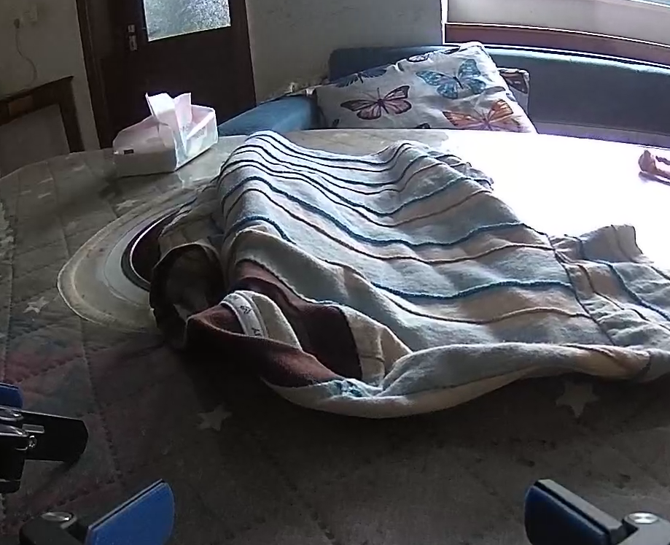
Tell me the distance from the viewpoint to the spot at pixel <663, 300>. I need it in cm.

27.2 cm

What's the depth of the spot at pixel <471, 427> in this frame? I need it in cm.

20.8 cm

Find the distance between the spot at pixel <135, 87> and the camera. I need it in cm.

255.9 cm

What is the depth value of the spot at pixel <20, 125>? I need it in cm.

250.1 cm

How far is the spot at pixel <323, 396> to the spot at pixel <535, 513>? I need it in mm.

104 mm

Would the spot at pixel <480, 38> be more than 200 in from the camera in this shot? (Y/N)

N

